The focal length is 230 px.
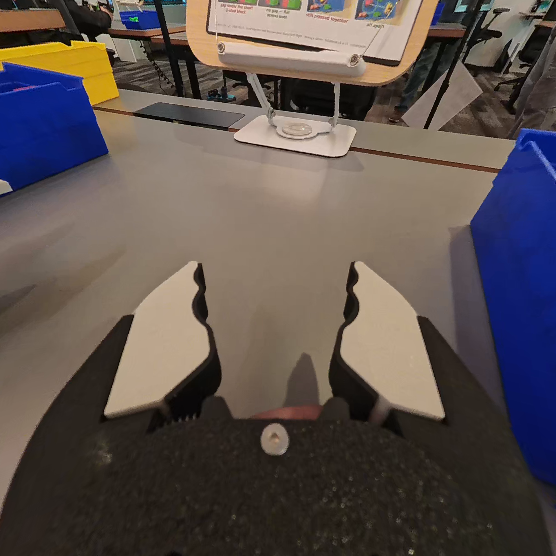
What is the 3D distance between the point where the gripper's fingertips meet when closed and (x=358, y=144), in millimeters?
432

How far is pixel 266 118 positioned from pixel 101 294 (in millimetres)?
520

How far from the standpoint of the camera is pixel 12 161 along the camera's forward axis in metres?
0.319

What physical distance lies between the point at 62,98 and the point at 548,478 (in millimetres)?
610

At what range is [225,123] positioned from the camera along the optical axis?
52.0 cm

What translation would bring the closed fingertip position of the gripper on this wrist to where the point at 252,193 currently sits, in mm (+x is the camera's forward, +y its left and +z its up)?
(195, 37, 113)

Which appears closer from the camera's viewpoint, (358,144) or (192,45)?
(192,45)

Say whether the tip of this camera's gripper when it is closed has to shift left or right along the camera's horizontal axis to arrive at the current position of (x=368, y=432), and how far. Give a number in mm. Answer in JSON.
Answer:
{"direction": "right", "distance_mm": 20}

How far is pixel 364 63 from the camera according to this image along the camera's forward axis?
0.304 meters

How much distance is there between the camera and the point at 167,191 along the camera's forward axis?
338 millimetres

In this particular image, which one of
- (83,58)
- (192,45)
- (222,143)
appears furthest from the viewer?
(83,58)

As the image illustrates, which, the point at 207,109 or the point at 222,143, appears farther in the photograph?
the point at 207,109

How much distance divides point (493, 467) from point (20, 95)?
521 millimetres

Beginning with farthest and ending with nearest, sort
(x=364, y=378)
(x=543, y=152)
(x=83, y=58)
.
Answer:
(x=83, y=58), (x=543, y=152), (x=364, y=378)

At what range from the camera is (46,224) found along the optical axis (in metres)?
0.285

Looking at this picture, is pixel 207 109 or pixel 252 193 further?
pixel 207 109

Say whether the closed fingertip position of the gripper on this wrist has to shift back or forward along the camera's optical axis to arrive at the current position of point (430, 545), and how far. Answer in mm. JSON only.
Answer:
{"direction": "back", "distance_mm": 107}

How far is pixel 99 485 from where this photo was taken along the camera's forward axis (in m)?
0.043

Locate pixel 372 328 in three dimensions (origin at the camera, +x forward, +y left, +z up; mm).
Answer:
(82, -33, -18)

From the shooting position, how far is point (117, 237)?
27.2 centimetres

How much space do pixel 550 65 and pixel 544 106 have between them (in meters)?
0.219

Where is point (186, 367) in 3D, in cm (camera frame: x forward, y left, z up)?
(6.8, 2.7, -2.6)

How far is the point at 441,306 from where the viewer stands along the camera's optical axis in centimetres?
21.6

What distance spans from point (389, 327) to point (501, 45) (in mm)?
7263

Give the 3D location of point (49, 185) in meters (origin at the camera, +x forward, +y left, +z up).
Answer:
(0.343, 0.337, 0.136)

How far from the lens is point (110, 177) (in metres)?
0.361

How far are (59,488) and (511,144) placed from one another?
28.54 inches
